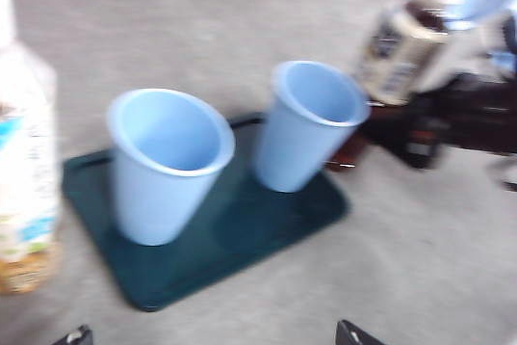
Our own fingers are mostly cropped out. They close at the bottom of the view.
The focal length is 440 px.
Determine whether the tray @ [244, 221] is within 60 cm of the end-effector fingertips.
Answer: yes
